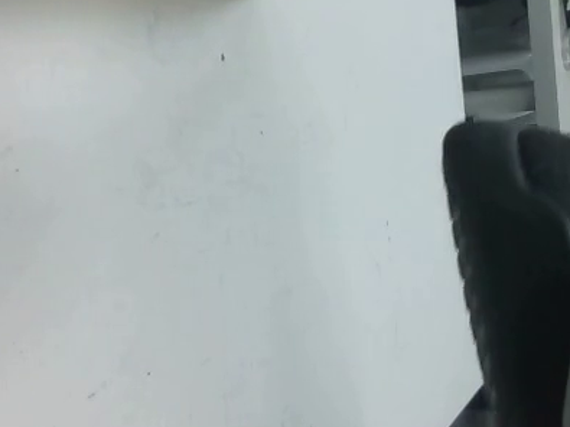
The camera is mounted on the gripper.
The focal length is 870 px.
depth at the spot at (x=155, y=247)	41 cm
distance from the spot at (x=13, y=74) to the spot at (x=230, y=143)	15 cm
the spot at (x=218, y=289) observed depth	45 cm
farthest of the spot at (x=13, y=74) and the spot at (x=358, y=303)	the spot at (x=358, y=303)
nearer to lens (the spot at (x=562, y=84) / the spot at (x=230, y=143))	the spot at (x=230, y=143)
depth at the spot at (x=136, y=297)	40 cm
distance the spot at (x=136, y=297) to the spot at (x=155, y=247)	3 cm
